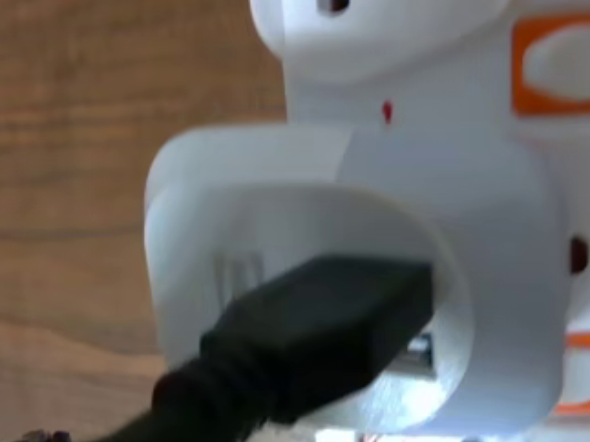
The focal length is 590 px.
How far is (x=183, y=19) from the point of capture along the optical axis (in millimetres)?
152

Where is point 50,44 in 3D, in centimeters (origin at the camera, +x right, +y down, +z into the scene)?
(-6.9, -5.0, 17.5)

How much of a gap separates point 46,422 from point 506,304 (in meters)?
0.19

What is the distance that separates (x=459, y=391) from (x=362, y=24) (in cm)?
6.2

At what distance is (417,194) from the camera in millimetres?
75

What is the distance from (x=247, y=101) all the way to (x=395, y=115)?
0.05 m

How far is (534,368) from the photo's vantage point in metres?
0.08

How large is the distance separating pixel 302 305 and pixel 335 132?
3.3 cm

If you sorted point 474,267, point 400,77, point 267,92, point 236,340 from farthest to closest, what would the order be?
point 267,92, point 400,77, point 474,267, point 236,340

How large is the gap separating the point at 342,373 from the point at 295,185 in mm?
33

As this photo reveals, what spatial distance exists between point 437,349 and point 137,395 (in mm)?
139

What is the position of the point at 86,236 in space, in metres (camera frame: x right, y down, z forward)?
(-0.063, 0.005, 0.185)

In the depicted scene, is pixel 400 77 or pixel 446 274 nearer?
pixel 446 274

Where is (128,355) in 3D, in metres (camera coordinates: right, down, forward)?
(-0.052, 0.042, 0.189)

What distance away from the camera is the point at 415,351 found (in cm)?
8.0

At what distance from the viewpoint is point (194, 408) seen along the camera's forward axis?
0.05 m

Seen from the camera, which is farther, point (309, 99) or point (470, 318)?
point (309, 99)

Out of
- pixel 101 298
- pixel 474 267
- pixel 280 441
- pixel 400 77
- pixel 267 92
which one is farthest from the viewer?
pixel 101 298

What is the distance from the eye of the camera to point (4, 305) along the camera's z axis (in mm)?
211

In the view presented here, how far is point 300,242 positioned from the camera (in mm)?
81

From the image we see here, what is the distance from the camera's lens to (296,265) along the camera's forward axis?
0.269ft

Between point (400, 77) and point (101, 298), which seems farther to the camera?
point (101, 298)

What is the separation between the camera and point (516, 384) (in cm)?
7.6
